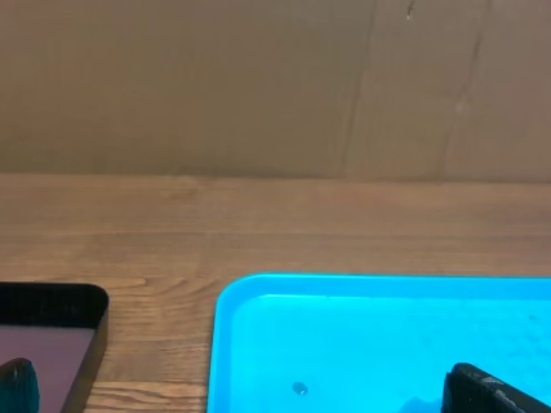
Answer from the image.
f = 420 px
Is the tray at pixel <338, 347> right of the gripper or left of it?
Right.

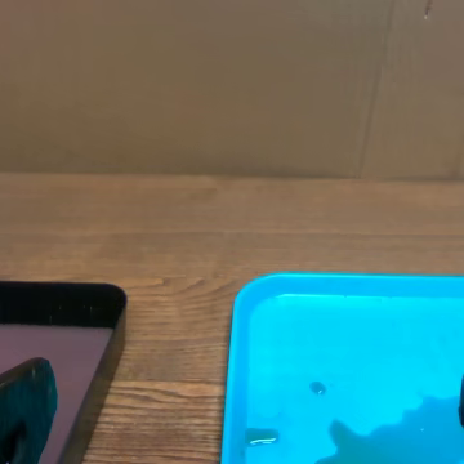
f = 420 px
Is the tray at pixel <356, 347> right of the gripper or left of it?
Right.

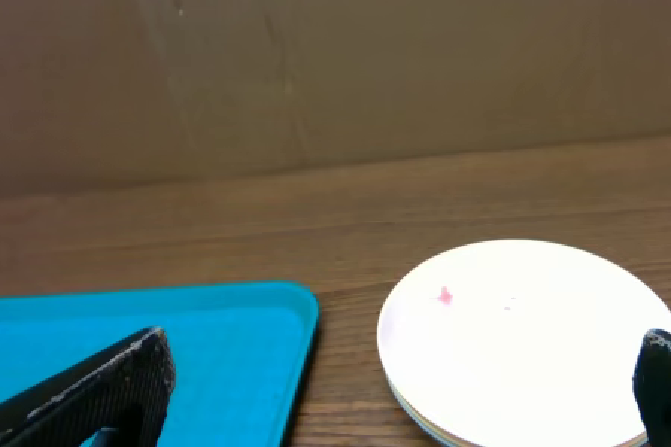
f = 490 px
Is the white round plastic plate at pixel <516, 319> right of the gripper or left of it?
Right.

